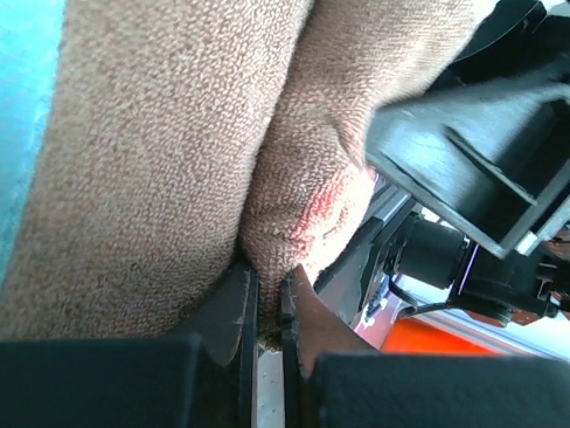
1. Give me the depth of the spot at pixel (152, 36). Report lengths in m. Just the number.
0.089
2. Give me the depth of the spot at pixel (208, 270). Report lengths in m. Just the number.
0.131
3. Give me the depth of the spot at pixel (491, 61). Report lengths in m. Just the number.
0.192
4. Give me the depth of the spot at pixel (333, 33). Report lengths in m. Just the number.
0.130
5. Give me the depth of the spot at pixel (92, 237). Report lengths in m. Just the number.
0.101
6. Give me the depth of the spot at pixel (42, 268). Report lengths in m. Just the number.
0.096
